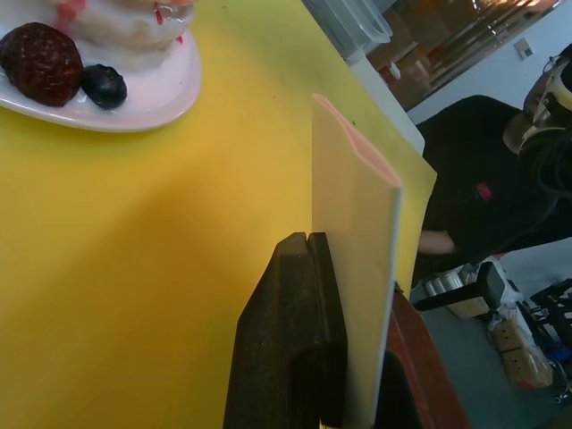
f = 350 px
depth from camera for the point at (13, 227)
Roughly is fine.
8 centimeters
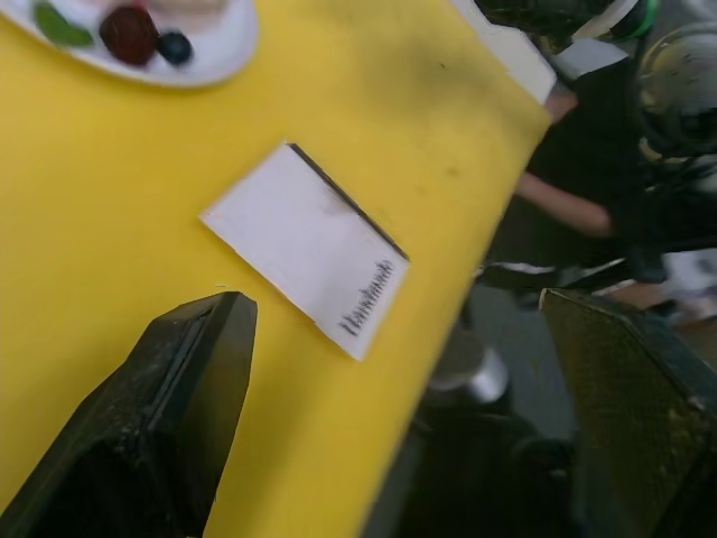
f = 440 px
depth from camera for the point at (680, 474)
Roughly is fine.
6 centimeters
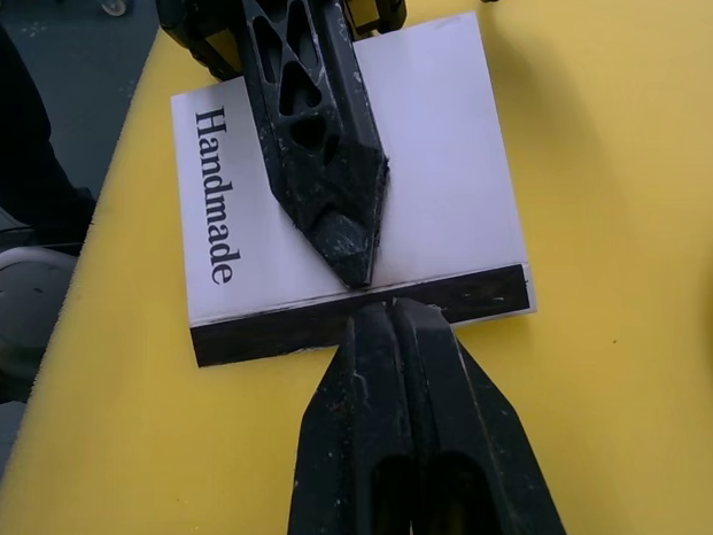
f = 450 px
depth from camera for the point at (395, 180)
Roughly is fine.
11 centimeters
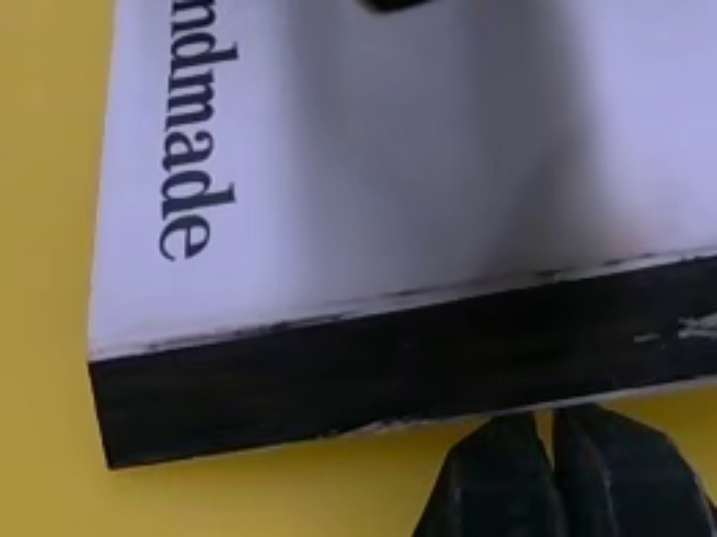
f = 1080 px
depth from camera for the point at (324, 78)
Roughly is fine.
12 centimeters
